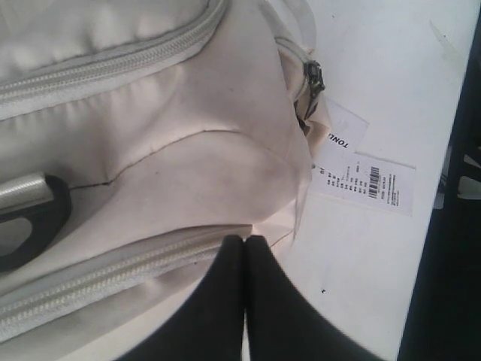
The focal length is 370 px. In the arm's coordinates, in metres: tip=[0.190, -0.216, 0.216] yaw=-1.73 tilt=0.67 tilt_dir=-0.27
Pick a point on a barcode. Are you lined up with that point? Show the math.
Barcode: at (373, 183)
Spot straight below the gripper: (218, 274)
Error right in the image ≈ 0.146 m
Error up in the image ≈ 0.084 m
Image right, in the arm's axes = (cos(yaw), sin(yaw)) = (cos(-1.73), sin(-1.73)) = (-0.159, -0.987)
Image up, in the arm's axes = (-sin(yaw), cos(yaw)) = (0.987, -0.159)
Move = error right × image right + error up × image up = 0.146 × (-0.159, -0.987) + 0.084 × (0.987, -0.159) = (0.060, -0.157) m
New position = tip + move = (0.190, -0.216) + (0.060, -0.157) = (0.250, -0.373) m
Distance to move = √(0.060² + (-0.157)²) = 0.168 m
Lined up (within 0.02 m)? 0.168 ≥ 0.02, so no
